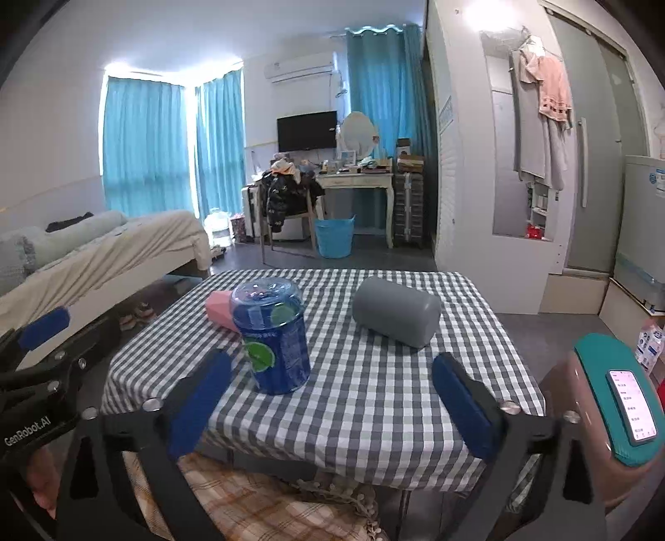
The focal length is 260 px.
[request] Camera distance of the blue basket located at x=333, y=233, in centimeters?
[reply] 213.6 cm
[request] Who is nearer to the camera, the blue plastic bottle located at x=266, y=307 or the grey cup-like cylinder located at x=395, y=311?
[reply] the blue plastic bottle
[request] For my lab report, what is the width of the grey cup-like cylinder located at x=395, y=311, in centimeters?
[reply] 6.7 cm
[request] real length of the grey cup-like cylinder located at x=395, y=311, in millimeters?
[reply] 116 mm
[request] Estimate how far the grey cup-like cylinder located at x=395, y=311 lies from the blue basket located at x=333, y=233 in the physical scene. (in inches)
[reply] 74.2 in
